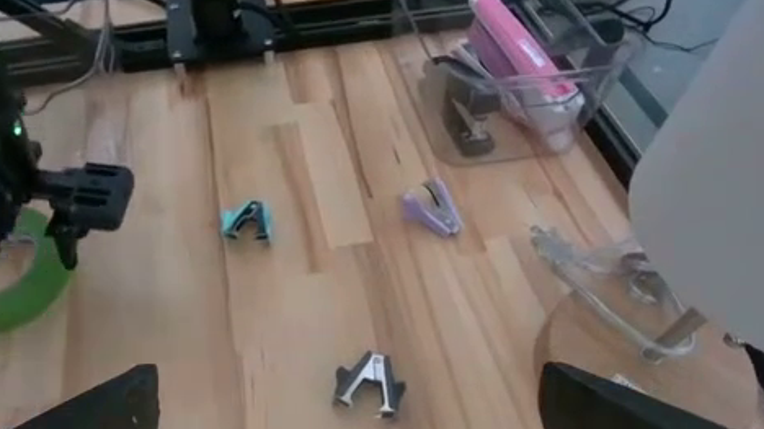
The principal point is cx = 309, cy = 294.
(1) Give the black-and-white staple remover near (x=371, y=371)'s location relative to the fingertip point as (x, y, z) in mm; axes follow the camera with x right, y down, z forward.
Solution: [40, 39, 289]
